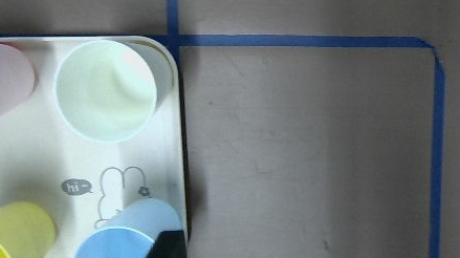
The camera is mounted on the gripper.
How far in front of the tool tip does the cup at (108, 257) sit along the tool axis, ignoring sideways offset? 9.6 in
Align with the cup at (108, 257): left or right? Left
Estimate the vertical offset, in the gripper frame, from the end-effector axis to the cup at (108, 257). Down by 5.4 in
